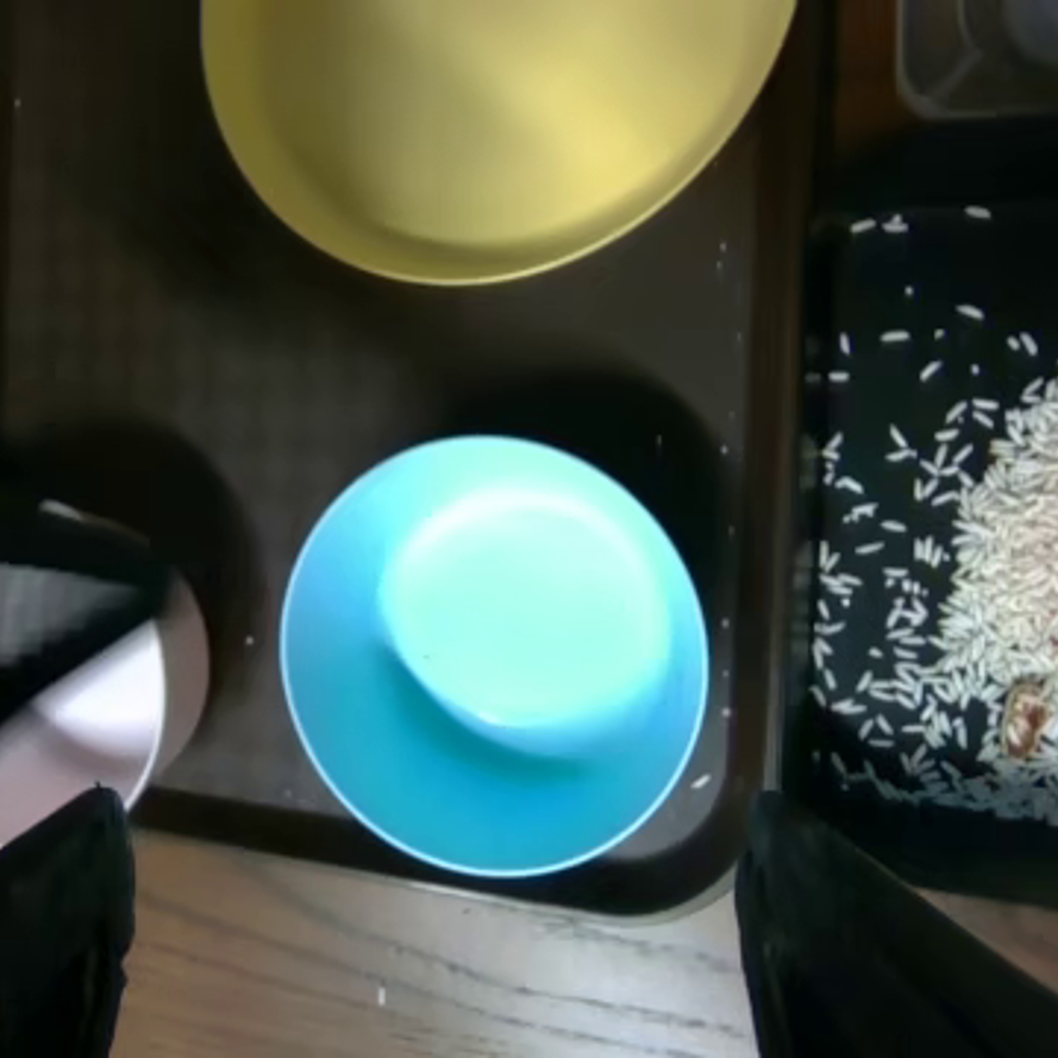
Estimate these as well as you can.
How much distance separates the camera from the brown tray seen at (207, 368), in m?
roughly 0.337 metres
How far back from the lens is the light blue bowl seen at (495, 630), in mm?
roughly 300 millimetres
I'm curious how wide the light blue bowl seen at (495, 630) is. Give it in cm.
roughly 12.4 centimetres
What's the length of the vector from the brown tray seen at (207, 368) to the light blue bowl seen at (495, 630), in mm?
roughly 138 millimetres
